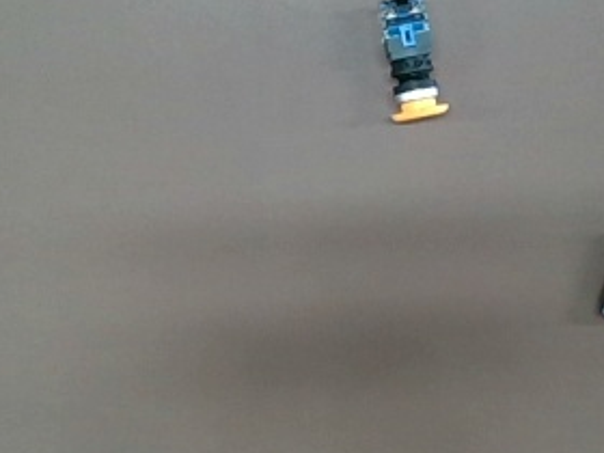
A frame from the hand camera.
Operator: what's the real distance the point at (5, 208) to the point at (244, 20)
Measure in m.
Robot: 0.221 meters
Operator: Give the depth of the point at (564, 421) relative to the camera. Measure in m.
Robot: 0.626 meters
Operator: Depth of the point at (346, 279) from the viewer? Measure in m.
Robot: 0.611 meters
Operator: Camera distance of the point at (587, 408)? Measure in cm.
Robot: 62.3 centimeters
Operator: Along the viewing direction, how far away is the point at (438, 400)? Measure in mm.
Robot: 627 millimeters
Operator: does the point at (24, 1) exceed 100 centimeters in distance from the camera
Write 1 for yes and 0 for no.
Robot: 0
